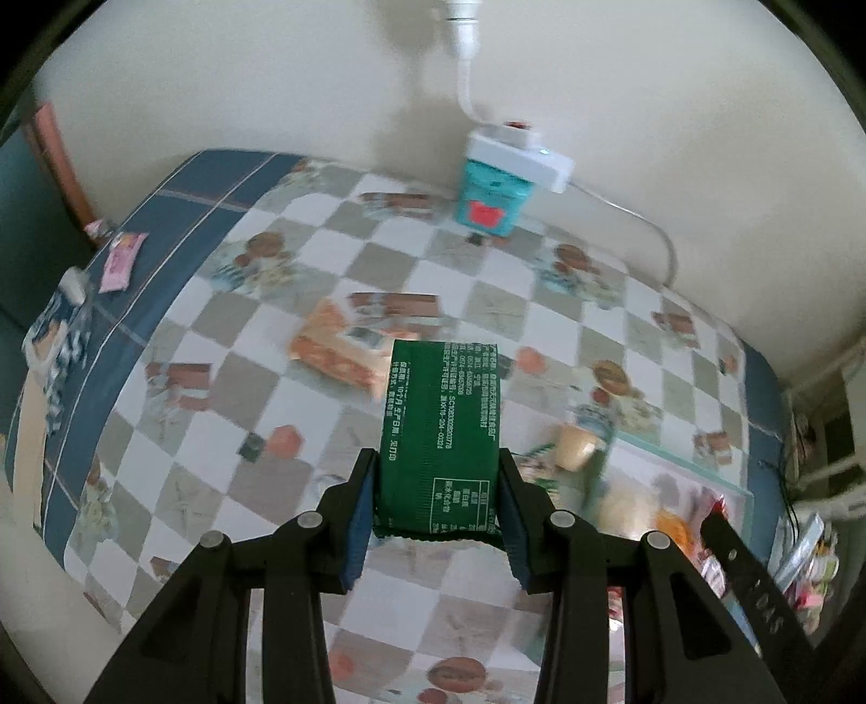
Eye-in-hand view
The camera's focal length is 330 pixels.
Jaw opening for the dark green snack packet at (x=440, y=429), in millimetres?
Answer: 38 mm.
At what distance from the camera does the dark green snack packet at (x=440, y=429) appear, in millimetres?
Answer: 109 mm.
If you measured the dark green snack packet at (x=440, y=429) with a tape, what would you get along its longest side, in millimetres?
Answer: 68 mm.
